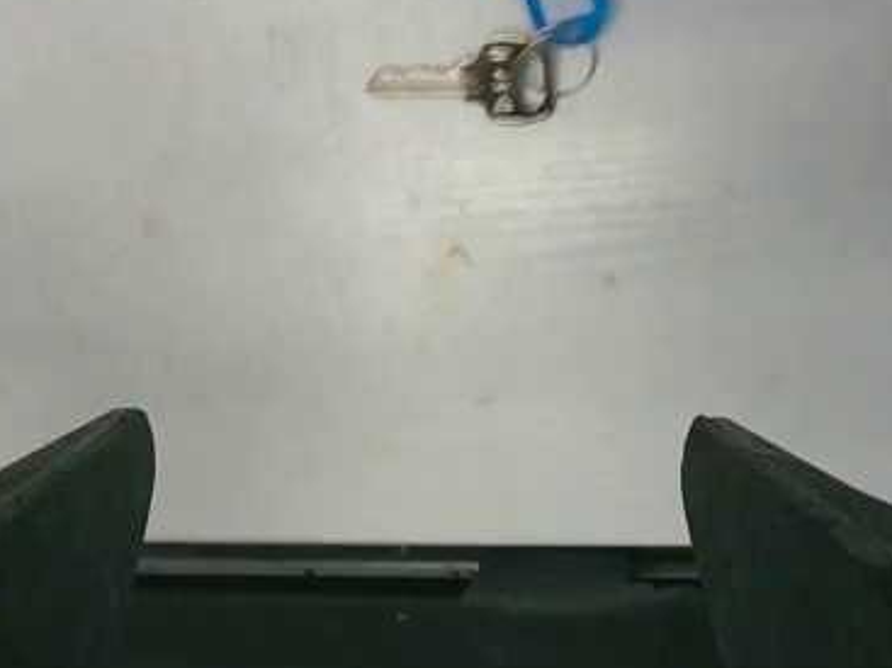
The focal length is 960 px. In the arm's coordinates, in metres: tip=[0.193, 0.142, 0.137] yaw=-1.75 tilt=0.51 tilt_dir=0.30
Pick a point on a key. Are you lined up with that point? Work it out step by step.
Key: pixel (506, 74)
Where the gripper would land: (546, 185)
Offset right in the image ≈ -0.012 m
Offset up in the image ≈ 0.030 m
Image right, in the arm's axes = (cos(yaw), sin(yaw)) = (cos(-1.75), sin(-1.75)) = (-0.178, -0.984)
Image up, in the arm's axes = (-sin(yaw), cos(yaw)) = (0.984, -0.178)
Move = offset right * image right + offset up * image up = -0.012 * (-0.178, -0.984) + 0.030 * (0.984, -0.178) = (0.032, 0.006) m
Goal = tip + move = (0.193, 0.142) + (0.032, 0.006) = (0.225, 0.148) m
Length of the move = sqrt(0.032^2 + 0.006^2) = 0.033 m
Lined up (within 0.02 m)? 0.033 >= 0.02, so no
